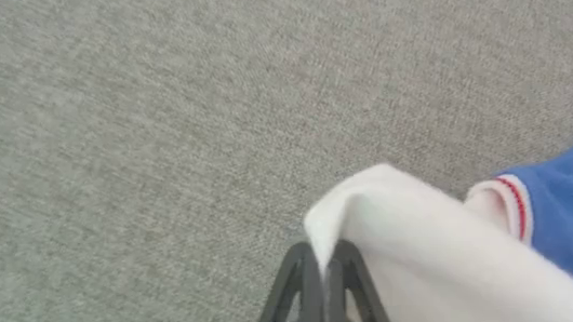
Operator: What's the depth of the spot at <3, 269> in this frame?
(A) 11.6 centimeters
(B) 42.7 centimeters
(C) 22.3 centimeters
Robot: A
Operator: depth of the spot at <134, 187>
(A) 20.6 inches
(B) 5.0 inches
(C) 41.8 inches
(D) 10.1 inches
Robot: B
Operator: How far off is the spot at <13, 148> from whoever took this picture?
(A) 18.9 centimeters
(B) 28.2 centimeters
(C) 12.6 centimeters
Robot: C
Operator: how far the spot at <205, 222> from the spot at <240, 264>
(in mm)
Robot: 13 millimeters
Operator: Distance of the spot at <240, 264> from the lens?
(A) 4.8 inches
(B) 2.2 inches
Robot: A
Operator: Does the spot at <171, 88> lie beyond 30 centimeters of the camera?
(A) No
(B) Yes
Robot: A
